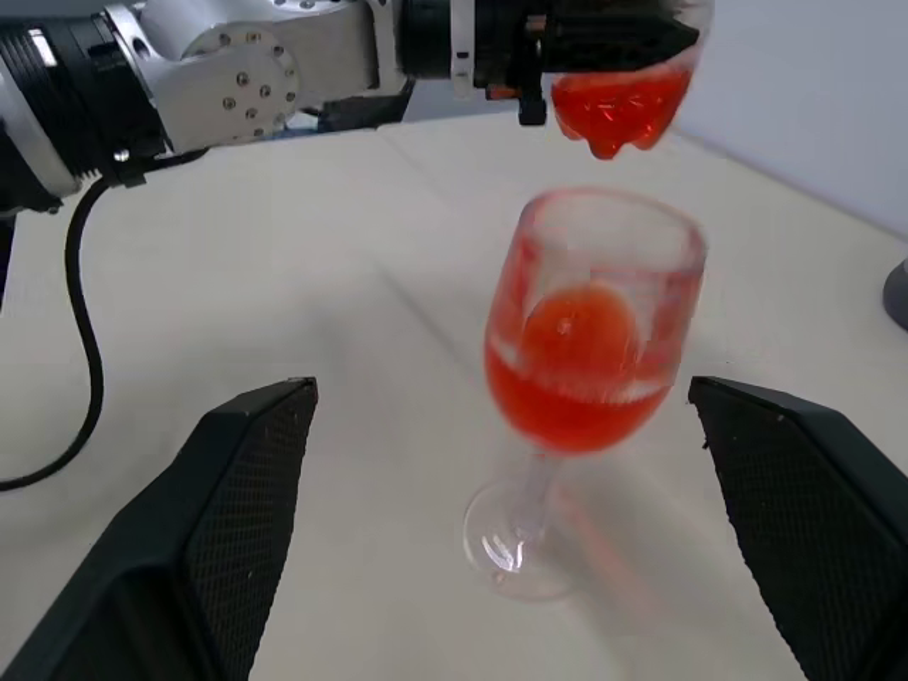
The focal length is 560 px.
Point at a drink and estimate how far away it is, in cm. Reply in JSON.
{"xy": [569, 389], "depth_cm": 17.8}
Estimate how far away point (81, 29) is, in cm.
20.8
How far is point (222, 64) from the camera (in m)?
0.225
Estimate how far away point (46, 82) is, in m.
0.204
